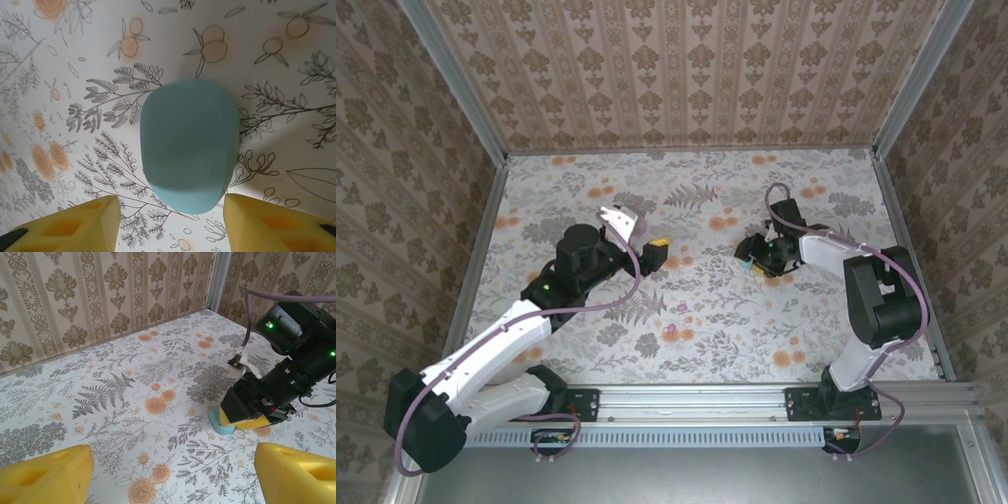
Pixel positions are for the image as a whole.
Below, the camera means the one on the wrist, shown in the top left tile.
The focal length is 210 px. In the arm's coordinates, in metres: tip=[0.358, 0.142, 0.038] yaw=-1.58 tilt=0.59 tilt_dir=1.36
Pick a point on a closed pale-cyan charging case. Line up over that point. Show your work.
Closed pale-cyan charging case: at (189, 141)
Going straight down, the gripper lands at: (173, 201)
Error right in the picture ≈ 0.009 m
Error up in the picture ≈ 0.032 m
Picture right, in the arm's axes = (cos(yaw), sin(yaw)) = (cos(-1.58), sin(-1.58)) = (-0.009, -1.000)
Picture up, in the arm's axes = (-sin(yaw), cos(yaw)) = (1.000, -0.009)
Move = error right × picture right + error up × picture up = 0.009 × (-0.009, -1.000) + 0.032 × (1.000, -0.009) = (0.032, -0.009) m
Target = tip + move = (0.358, 0.142) + (0.032, -0.009) = (0.390, 0.133) m
Length of the move = √(0.032² + (-0.009)²) = 0.033 m
Lined up to begin with (within 0.02 m)? 0.033 ≥ 0.02, so no
